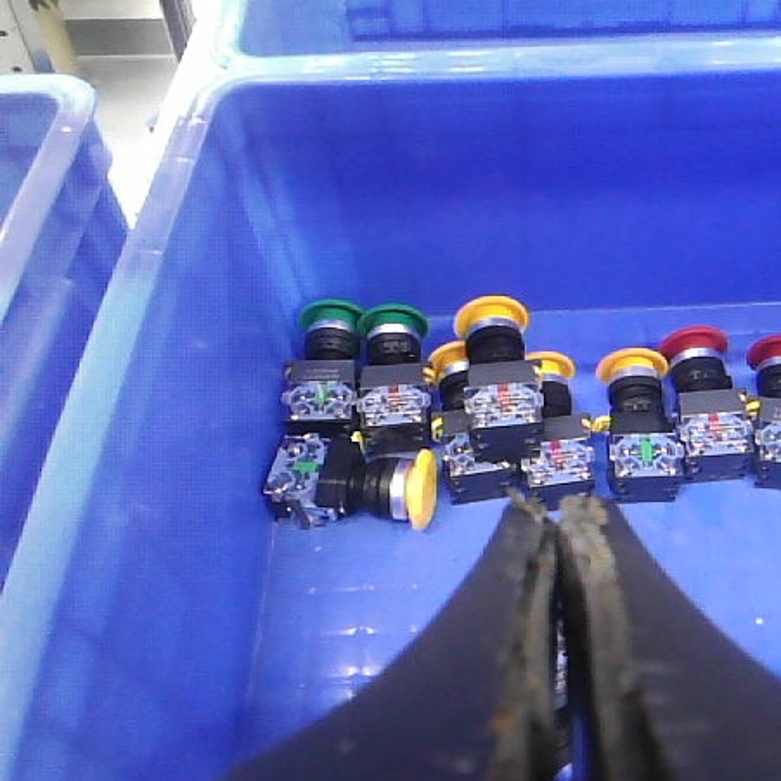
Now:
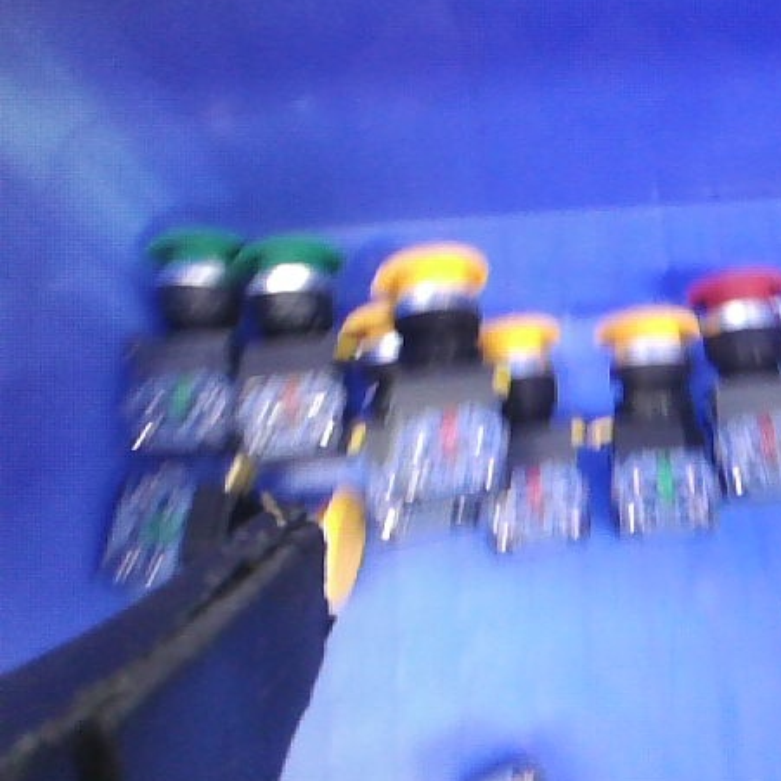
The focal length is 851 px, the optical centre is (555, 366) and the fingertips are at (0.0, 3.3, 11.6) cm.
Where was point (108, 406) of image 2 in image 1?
[274, 398]
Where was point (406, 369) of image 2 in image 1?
[474, 364]
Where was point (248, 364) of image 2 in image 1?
[366, 377]
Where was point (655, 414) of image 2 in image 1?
[639, 408]
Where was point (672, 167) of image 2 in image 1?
[647, 273]
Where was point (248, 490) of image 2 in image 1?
[362, 453]
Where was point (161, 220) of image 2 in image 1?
[311, 299]
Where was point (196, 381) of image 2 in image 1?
[332, 385]
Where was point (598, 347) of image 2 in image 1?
[599, 381]
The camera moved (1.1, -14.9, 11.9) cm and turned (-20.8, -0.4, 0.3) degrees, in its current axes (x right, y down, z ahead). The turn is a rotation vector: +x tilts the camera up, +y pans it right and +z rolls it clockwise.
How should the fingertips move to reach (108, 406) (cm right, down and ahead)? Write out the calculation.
Same point in image 1: (274, 398)
Lens distortion: small
With the camera's turn undone = (274, 398) rotated by (20.8, 0.4, -0.3) degrees = (265, 81)
Shift in y = 81 - 406 = -325 px
Pixels from centre = 81 - 366 = -285 px
Depth = (focal length · move down - pixels from centre · move ahead) / shift = (851 · (-14.9) - (-285) · 11.9) / (-325) = (-12679.9 - (-3391.5)) / (-325) = -9288.4 / (-325) = 28.6 cm
Right of the camera = (x - centre x) · depth / focal length = (108 - 555) · 28.6 / 851 = -15.0 cm
Down from the camera = (y - centre y) · depth / focal length = (406 - 366) · 28.6 / 851 = 1.3 cm
Offset = (right, down, depth) - fingertips = (-15.0, 1.3, 28.6) - (0.0, 3.3, 11.6) = (-15.0, -2.0, 17.0) cm
If I closed now, would that point be between the fingertips? no
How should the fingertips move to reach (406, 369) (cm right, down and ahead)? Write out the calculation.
Same point in image 1: (474, 364)
Lens distortion: small
With the camera's turn undone = (474, 364) rotated by (20.8, 0.4, -0.3) degrees = (474, 41)
Shift in y = 41 - 369 = -328 px
Pixels from centre = 41 - 366 = -325 px
Depth = (focal length · move down - pixels from centre · move ahead) / shift = (851 · (-14.9) - (-325) · 11.9) / (-328) = (-12679.9 - (-3867.5)) / (-328) = -8812.4 / (-328) = 26.9 cm
Right of the camera = (x - centre x) · depth / focal length = (406 - 555) · 26.9 / 851 = -4.7 cm
Down from the camera = (y - centre y) · depth / focal length = (369 - 366) · 26.9 / 851 = 0.1 cm
Offset = (right, down, depth) - fingertips = (-4.7, 0.1, 26.9) - (0.0, 3.3, 11.6) = (-4.7, -3.2, 15.3) cm
If I closed now, would that point be between the fingertips? no
